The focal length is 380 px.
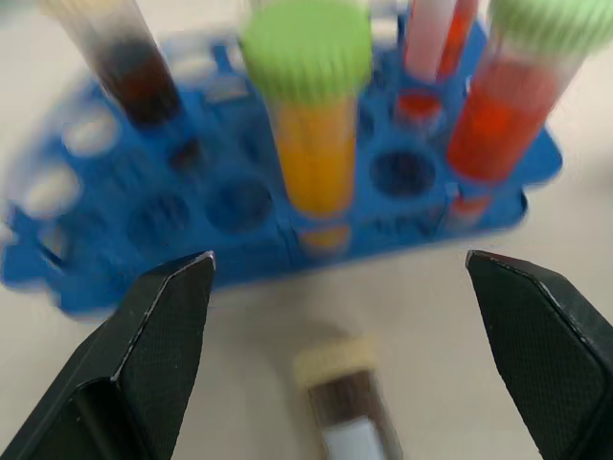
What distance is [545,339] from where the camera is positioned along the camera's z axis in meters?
0.069

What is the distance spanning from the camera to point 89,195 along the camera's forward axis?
17.8 centimetres

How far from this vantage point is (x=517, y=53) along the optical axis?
4.28 inches

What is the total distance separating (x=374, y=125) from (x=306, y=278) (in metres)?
0.084

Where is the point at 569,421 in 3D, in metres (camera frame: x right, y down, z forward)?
(0.044, 0.032, 0.063)

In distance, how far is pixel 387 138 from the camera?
0.179 meters

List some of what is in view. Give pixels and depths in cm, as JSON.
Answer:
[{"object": "yellow-orange green-capped tube", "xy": [314, 134], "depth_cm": 11.7}]

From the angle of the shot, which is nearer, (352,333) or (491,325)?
(491,325)

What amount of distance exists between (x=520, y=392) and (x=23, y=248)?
0.195m

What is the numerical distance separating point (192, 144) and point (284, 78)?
0.107 meters

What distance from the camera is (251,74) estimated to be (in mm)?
104

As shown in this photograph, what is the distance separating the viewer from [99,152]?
0.191m

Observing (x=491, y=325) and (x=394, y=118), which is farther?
(x=394, y=118)

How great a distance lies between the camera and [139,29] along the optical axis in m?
0.161

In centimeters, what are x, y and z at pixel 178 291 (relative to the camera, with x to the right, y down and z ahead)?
(-2.6, 1.2, 7.7)

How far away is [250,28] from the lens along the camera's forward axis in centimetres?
10.1

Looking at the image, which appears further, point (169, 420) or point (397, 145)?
point (397, 145)

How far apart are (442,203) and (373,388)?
0.266 feet
